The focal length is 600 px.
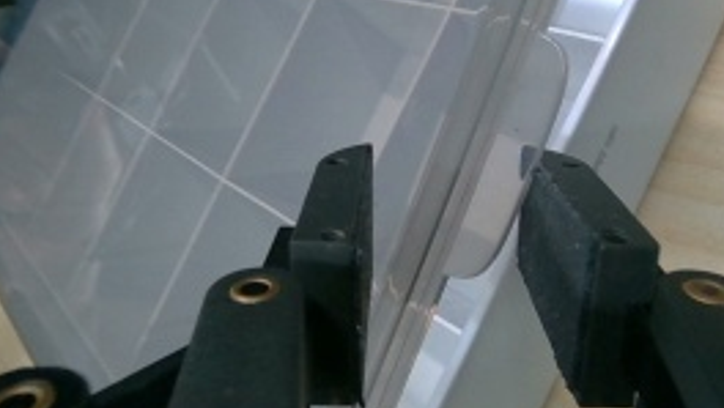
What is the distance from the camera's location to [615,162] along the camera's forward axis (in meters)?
0.15

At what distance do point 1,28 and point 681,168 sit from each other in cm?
34.2

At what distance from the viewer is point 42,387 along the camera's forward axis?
6.4 cm

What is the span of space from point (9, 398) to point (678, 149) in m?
0.18

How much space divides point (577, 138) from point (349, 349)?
79mm

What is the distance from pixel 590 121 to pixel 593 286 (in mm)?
71

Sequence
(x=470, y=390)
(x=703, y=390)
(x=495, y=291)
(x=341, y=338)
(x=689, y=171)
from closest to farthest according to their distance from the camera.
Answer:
(x=703, y=390) < (x=341, y=338) < (x=495, y=291) < (x=470, y=390) < (x=689, y=171)

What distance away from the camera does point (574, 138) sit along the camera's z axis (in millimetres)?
128

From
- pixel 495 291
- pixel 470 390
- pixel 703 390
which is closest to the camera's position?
pixel 703 390

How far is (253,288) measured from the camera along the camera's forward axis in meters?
0.07

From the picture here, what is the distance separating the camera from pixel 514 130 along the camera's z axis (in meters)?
0.09

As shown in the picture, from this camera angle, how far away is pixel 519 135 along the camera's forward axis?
0.09 meters

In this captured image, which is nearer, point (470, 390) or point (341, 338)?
point (341, 338)

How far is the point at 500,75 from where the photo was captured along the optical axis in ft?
0.30

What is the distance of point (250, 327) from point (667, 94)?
0.477 ft

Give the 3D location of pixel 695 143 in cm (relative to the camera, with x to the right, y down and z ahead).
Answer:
(10.2, -1.8, 17.6)

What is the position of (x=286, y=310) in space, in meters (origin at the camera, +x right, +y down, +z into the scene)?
(-0.008, 0.012, 0.068)

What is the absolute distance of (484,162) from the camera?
9.4 cm

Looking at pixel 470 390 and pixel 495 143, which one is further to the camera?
pixel 470 390

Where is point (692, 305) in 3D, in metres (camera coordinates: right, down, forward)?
(0.038, 0.012, 0.067)

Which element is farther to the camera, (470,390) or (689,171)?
(689,171)

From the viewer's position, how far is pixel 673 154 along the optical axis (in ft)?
0.59
